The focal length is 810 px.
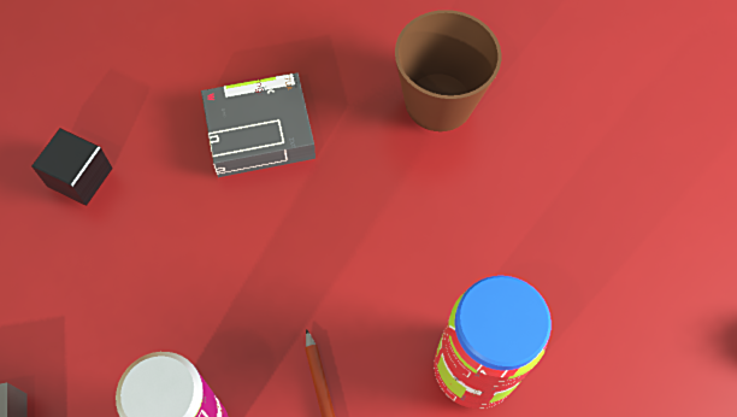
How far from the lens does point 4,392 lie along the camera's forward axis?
1.923ft

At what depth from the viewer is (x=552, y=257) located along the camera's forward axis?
682 mm

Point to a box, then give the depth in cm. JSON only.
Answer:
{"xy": [258, 124], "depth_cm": 69.8}

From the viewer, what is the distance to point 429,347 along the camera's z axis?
2.125ft

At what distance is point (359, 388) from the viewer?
2.076ft

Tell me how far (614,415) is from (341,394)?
212mm

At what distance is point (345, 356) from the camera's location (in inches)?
25.33

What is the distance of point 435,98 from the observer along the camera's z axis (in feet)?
2.163

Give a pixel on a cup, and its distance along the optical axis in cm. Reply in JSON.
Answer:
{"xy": [446, 66], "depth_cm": 74.2}

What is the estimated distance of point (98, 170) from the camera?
684 millimetres

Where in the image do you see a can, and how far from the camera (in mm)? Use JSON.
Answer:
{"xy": [172, 407], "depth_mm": 492}

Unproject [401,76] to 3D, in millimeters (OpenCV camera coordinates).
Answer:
(27, -108, 672)

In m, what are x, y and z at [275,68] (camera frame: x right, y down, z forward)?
(-0.086, -0.130, 0.755)

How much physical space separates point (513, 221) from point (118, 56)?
0.392 meters

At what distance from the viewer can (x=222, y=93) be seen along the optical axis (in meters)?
0.710
